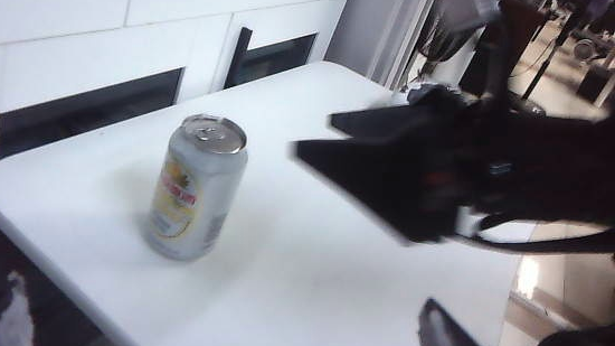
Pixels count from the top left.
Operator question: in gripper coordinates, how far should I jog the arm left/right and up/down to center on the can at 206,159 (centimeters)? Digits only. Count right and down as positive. -3.9, 14.6
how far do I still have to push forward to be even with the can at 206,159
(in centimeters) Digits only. 25.2
